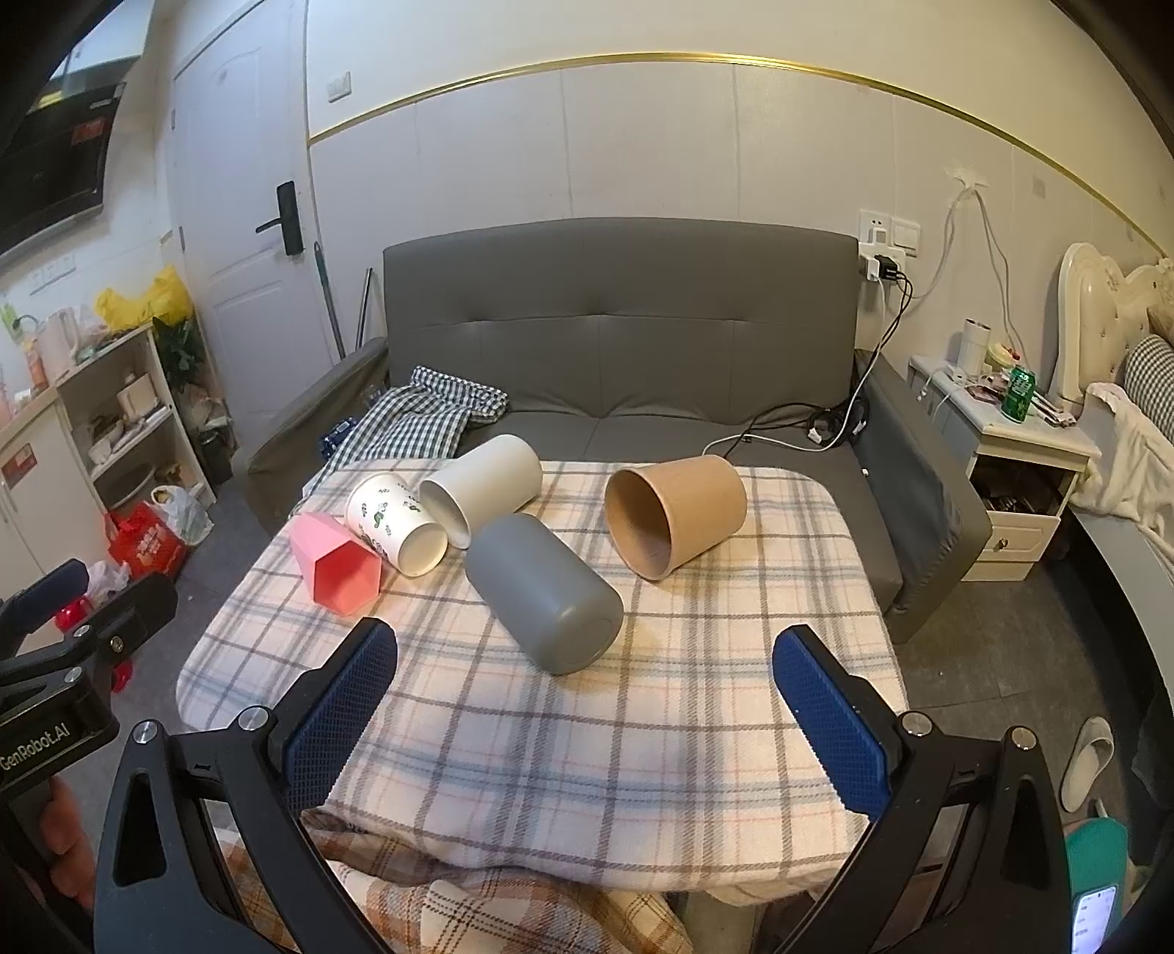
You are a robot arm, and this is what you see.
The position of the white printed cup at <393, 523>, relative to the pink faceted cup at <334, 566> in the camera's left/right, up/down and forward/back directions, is 4.2 centimetres right, 3.3 centimetres up and 2.8 centimetres forward.
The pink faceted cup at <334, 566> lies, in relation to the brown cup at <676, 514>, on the left side of it in the image.
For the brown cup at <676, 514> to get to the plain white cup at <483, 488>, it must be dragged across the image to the left.
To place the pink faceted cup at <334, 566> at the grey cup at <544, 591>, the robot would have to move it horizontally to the right in the image.
